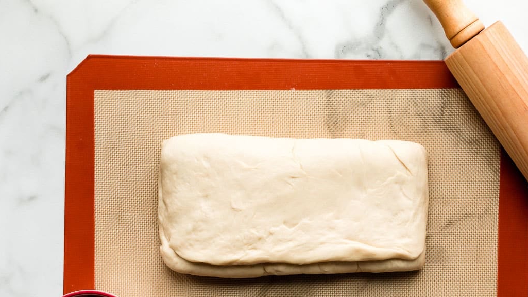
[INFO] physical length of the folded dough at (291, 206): 22.9 centimetres
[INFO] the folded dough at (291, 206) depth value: 52.4 centimetres
